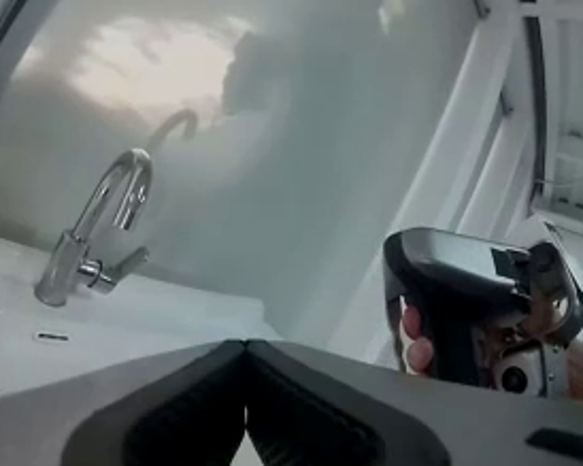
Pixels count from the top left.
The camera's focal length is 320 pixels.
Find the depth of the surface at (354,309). 153.2 cm.
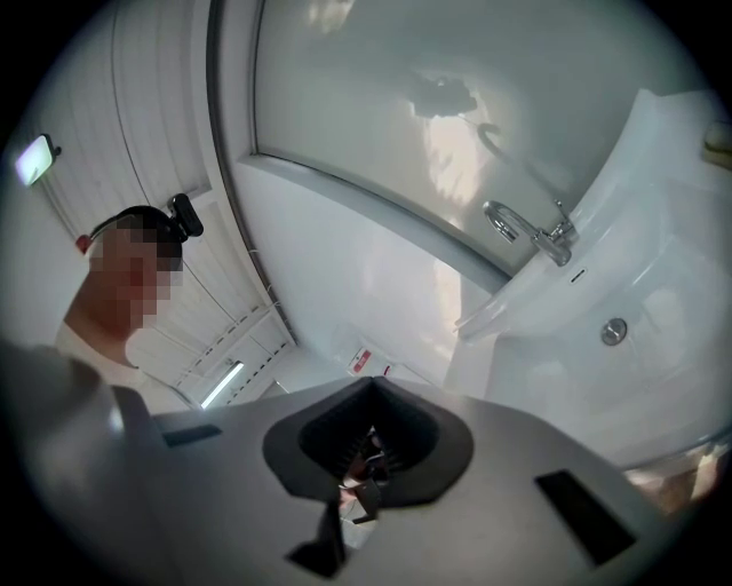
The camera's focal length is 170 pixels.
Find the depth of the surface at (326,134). 63.7 cm.
